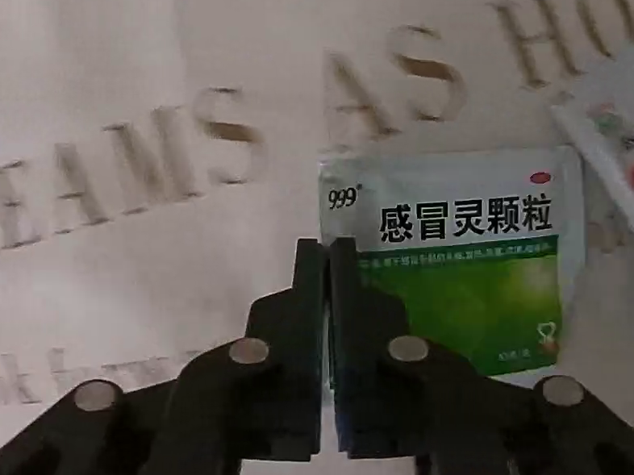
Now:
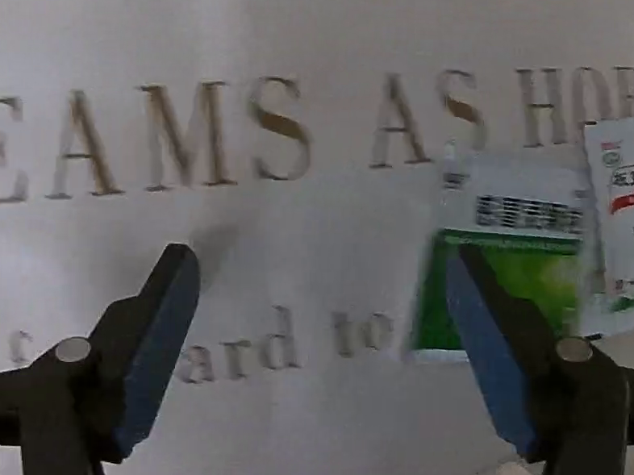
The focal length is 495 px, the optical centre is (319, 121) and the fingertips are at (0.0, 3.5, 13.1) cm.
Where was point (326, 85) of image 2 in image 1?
[268, 82]
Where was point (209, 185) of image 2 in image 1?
[178, 200]
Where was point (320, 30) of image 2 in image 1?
[252, 32]
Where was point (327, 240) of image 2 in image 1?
[296, 235]
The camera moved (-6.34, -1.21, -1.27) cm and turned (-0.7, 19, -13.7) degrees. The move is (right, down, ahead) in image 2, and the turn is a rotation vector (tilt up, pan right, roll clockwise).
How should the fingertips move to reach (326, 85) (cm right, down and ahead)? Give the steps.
Same point in image 1: (268, 82)
Lens distortion: small
Corrected for the turn = (268, 82) rotated by (0.7, -19, 13.7) degrees = (104, 39)
Shift in x = 104 - 326 = -222 px
Pixels from centre = 104 - 319 = -215 px
Depth = (focal length · move right - pixels from centre · move ahead) / shift = (495 · (-6.34) - (-215) · (-1.27)) / (-222) = (-3138.3 - 273.05) / (-222) = -3411.35 / (-222) = 15.4 cm
Right of the camera = (x - centre x) · depth / focal length = (326 - 319) · 15.4 / 495 = 0.2 cm
Down from the camera = (y - centre y) · depth / focal length = (85 - 121) · 15.4 / 495 = -1.1 cm
Offset = (right, down, depth) - fingertips = (0.2, -1.1, 15.4) - (0.0, 3.5, 13.1) = (0.2, -4.6, 2.3) cm
Between the fingers? no
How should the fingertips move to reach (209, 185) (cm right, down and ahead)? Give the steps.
Same point in image 1: (178, 200)
Lens distortion: small
Corrected for the turn = (178, 200) rotated by (0.7, -19, 13.7) degrees = (-42, 143)
Shift in x = -42 - 209 = -251 px
Pixels from centre = -42 - 319 = -361 px
Depth = (focal length · move right - pixels from centre · move ahead) / shift = (495 · (-6.34) - (-361) · (-1.27)) / (-251) = (-3138.3 - 458.47) / (-251) = -3596.77 / (-251) = 14.3 cm
Right of the camera = (x - centre x) · depth / focal length = (209 - 319) · 14.3 / 495 = -3.2 cm
Down from the camera = (y - centre y) · depth / focal length = (185 - 121) · 14.3 / 495 = 1.8 cm
Offset = (right, down, depth) - fingertips = (-3.2, 1.8, 14.3) - (0.0, 3.5, 13.1) = (-3.2, -1.7, 1.2) cm
Between the fingers? no
